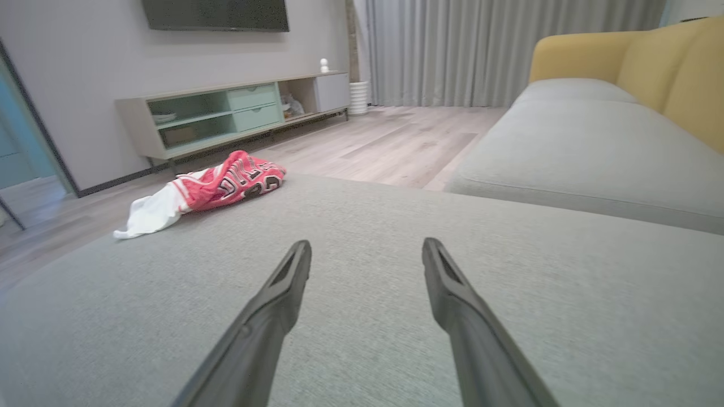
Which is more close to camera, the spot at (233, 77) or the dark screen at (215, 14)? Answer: the dark screen at (215, 14)
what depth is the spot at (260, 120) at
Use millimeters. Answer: 2184 millimeters
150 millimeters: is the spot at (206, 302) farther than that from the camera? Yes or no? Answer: yes
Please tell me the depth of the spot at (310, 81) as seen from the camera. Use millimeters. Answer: 2586 millimeters
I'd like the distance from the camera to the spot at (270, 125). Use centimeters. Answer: 225.6 centimeters
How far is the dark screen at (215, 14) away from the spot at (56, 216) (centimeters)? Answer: 168.4 centimeters
